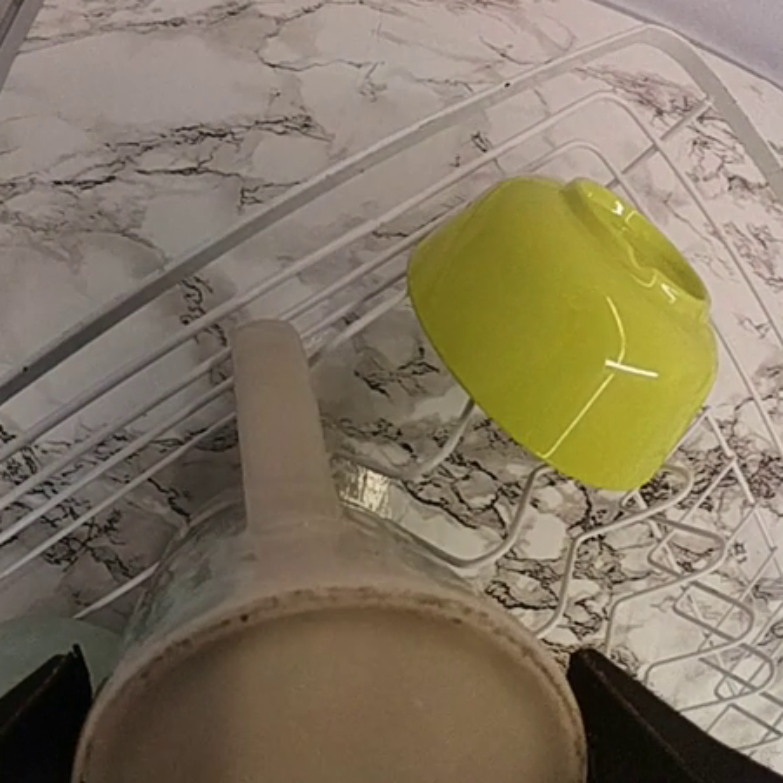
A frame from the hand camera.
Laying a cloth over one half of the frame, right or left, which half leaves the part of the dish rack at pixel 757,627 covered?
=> right
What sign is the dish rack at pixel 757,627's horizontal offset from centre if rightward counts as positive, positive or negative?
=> positive
